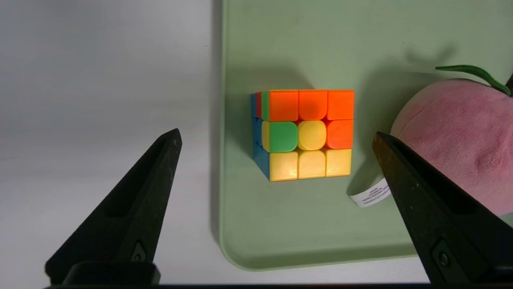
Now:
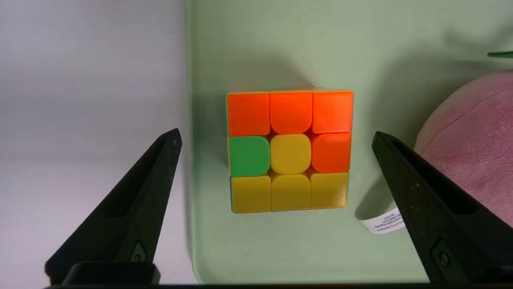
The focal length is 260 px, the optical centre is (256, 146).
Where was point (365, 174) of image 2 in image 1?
[353, 158]
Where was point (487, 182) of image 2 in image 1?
[441, 153]
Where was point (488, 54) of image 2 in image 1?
[435, 68]
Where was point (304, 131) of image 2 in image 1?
[321, 118]
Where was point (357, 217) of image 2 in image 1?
[348, 194]
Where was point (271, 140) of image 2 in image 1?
[298, 124]
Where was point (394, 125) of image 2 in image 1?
[375, 115]
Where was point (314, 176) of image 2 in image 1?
[328, 151]
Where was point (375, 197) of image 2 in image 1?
[362, 176]
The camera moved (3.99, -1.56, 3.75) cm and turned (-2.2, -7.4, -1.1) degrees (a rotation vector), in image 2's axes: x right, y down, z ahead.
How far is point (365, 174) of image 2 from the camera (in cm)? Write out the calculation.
In image 1: (353, 158)
Lens distortion: small
Without the rotation = (353, 158) rotated by (2.2, 7.4, 1.1) degrees = (393, 151)
Parallax in x = 393 − 365 = 28 px
Pixels from centre = 393 − 256 = 137 px
Depth = (focal length × move right − pixels from centre × move ahead) ÷ parallax = (260 × 3.99 − 137 × 3.75) ÷ 28 = (1037.4 − 513.75) ÷ 28 = 523.65 ÷ 28 = 18.7 cm
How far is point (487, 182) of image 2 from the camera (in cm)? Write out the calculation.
In image 1: (441, 153)
Lens distortion: small
Without the rotation = (441, 153) rotated by (2.2, 7.4, 1.1) degrees = (497, 148)
Parallax in y = 148 − 182 = -34 px
Pixels from centre = 148 − 146 = 2 px
Depth = (focal length × move down − pixels from centre × move ahead) ÷ parallax = (260 × (-1.56) − 2 × 3.75) ÷ (-34) = (-405.6 − 7.5) ÷ (-34) = -413.1 ÷ (-34) = 12.2 cm
